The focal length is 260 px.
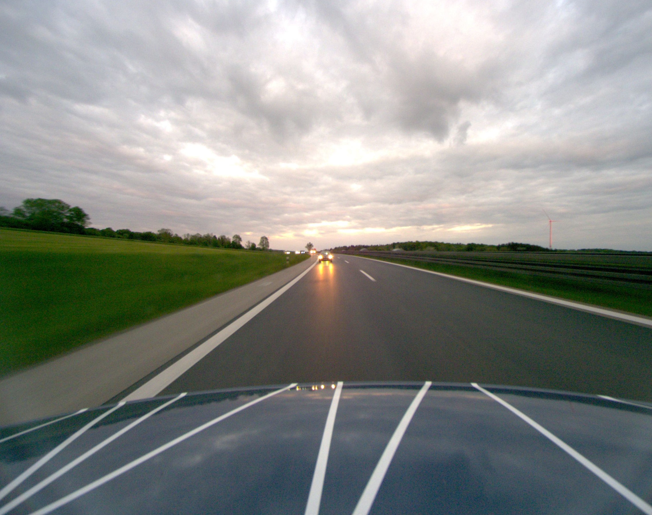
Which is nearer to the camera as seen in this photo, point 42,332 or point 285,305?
point 42,332

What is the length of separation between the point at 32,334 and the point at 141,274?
6176mm

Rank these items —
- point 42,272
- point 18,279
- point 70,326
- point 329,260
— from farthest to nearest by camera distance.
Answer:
point 329,260, point 42,272, point 18,279, point 70,326

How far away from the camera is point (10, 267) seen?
8977 millimetres

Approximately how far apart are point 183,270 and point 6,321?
7.23 m

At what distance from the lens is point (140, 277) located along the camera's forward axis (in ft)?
36.3

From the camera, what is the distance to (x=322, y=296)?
9321mm

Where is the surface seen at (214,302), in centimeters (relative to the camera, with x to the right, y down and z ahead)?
(-375, 150, 912)

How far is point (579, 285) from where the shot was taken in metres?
6.61

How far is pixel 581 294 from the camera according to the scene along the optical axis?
7.00 meters

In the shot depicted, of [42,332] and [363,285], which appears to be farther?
[363,285]

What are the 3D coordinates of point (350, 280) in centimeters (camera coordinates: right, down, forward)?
(136, 123, 1385)

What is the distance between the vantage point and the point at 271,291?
11113 millimetres

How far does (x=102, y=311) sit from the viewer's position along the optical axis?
693 centimetres

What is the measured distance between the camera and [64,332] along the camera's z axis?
5.08 metres

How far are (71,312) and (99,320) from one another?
1252 mm

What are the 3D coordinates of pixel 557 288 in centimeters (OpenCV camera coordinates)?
(753, 99, 807)

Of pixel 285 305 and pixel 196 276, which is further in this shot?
pixel 196 276

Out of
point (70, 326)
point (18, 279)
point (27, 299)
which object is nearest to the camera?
point (70, 326)

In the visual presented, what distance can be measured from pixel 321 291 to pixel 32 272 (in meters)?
9.37

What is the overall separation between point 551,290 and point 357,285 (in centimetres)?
696

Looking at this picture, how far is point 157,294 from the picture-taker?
26.1 ft

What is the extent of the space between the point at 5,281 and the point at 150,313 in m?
4.70
